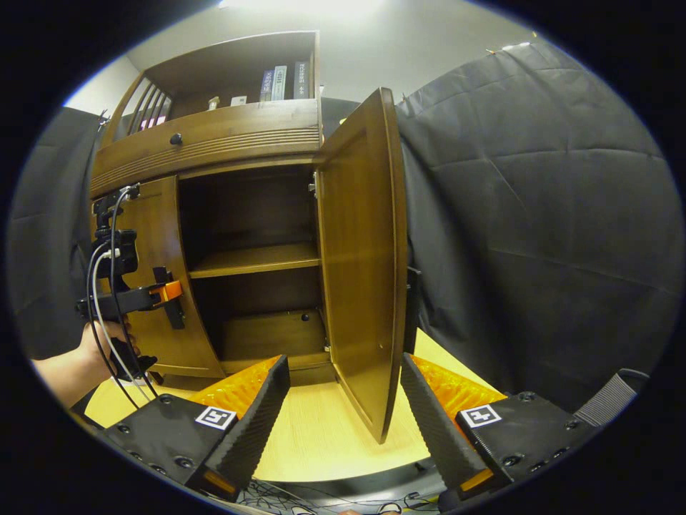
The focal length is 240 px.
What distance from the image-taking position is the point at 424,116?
1.030 m

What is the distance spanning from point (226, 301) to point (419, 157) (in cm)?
128.3

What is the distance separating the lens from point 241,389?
9.3cm

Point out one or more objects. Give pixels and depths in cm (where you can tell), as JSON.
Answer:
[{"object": "pale wall", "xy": [386, 50]}, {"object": "light wooden tabletop", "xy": [321, 435], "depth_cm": 34.4}]

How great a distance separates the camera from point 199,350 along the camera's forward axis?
43.1 cm

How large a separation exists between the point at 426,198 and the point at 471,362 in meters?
1.082

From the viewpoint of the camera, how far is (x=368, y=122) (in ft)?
0.513

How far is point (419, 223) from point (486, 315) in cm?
69.0

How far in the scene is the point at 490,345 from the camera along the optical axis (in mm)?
921

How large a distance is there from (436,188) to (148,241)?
125.3 centimetres

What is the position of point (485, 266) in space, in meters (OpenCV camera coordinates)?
(0.689, 0.045, 0.951)

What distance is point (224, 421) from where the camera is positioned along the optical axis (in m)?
0.057

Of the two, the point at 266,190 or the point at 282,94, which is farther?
the point at 266,190

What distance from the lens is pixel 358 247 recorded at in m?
0.229

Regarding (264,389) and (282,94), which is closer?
(264,389)

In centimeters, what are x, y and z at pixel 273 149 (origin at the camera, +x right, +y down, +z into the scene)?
(-12.8, -22.6, 36.5)

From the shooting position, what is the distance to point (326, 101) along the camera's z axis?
111.0 cm
